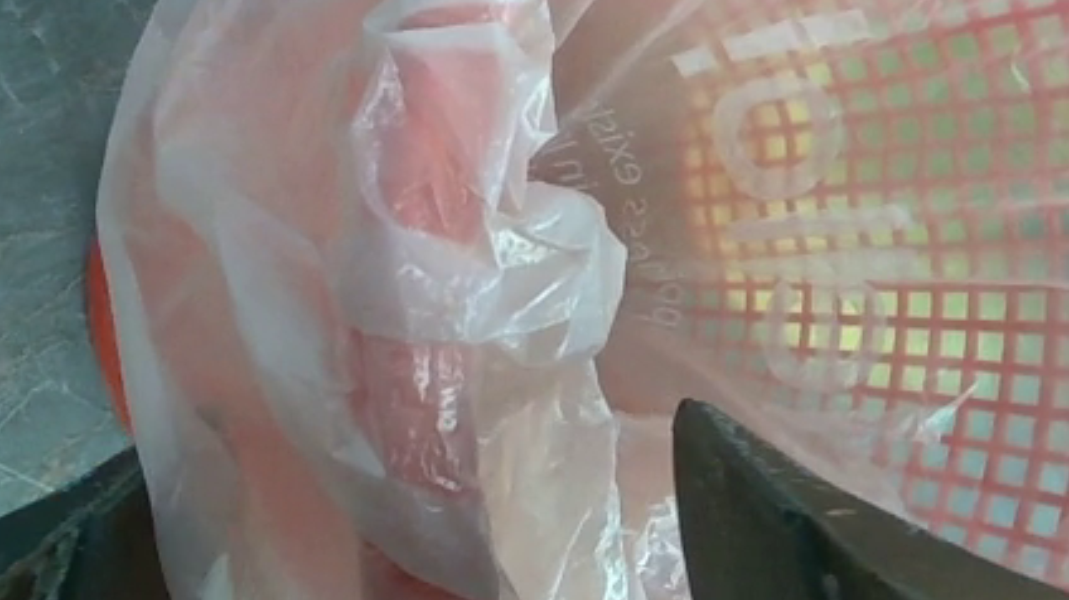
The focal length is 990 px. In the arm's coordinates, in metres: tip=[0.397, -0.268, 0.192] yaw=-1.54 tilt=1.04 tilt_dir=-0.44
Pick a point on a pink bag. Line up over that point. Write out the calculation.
Pink bag: pixel (722, 49)
Where the gripper would land: (443, 431)
Offset right in the image ≈ 0.144 m
Offset up in the image ≈ 0.093 m
Image right, in the arm's axes = (cos(yaw), sin(yaw)) = (cos(-1.54), sin(-1.54)) = (0.031, -1.000)
Image up, in the arm's axes = (-sin(yaw), cos(yaw)) = (1.000, 0.031)
Move = offset right * image right + offset up * image up = 0.144 * (0.031, -1.000) + 0.093 * (1.000, 0.031) = (0.097, -0.141) m
Goal = tip + move = (0.397, -0.268) + (0.097, -0.141) = (0.494, -0.409) m
Length of the move = sqrt(0.097^2 + (-0.141)^2) = 0.171 m
Lined up already (within 0.02 m)? 0.171 >= 0.02, so no
